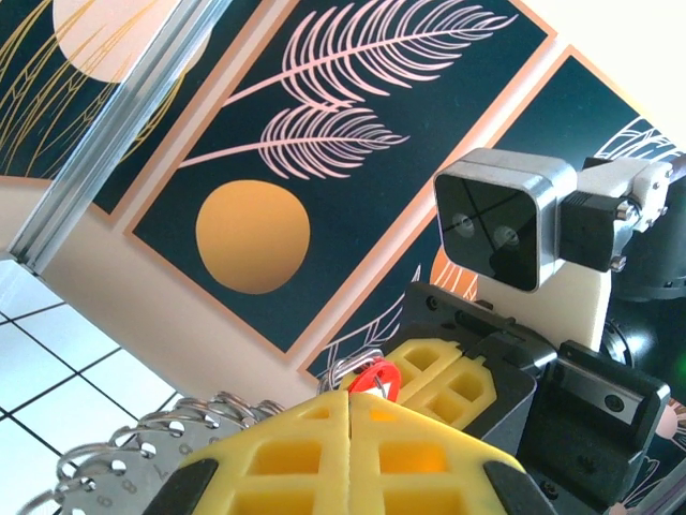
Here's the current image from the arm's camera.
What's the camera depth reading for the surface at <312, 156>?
approximately 63.5cm
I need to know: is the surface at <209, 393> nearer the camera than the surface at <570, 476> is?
no
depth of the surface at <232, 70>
approximately 62.2cm
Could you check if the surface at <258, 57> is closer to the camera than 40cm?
no
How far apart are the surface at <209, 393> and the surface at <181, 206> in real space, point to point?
approximately 30.6cm
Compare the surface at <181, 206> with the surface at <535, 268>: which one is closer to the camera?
the surface at <535, 268>
